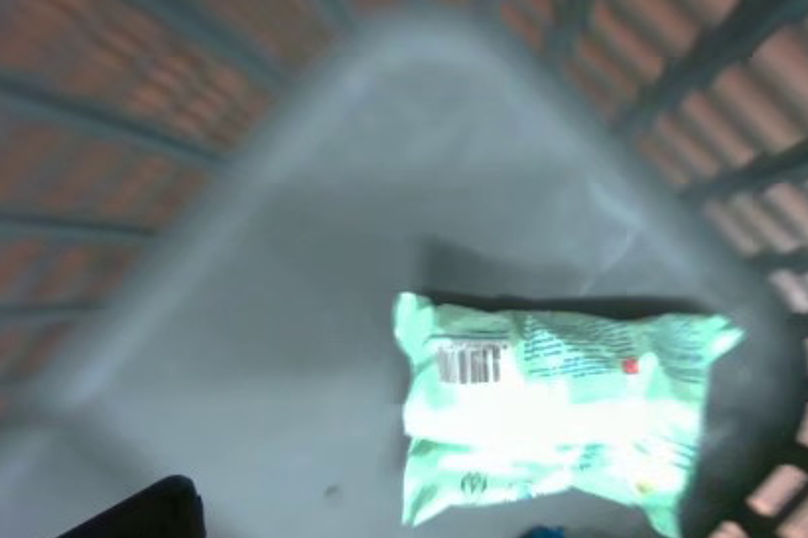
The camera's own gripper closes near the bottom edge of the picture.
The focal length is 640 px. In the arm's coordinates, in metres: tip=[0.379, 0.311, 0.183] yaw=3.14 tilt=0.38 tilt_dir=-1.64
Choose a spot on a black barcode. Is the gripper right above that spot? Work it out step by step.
Black barcode: at (468, 361)
Where the gripper would land: (488, 355)
Error right in the image ≈ -0.008 m
Error up in the image ≈ -0.002 m
Image right, in the arm's axes = (cos(yaw), sin(yaw)) = (cos(3.14), sin(3.14)) = (-1.000, 0.002)
Image up, in the arm's axes = (-sin(yaw), cos(yaw)) = (-0.002, -1.000)
Move = error right × image right + error up × image up = -0.008 × (-1.000, 0.002) + (-0.002) × (-0.002, -1.000) = (0.008, 0.002) m
Goal = tip + move = (0.379, 0.311) + (0.008, 0.002) = (0.387, 0.313) m
Length of the move = √(0.008² + 0.002²) = 0.008 m
Lined up (within 0.02 m)? 0.008 < 0.02, so yes
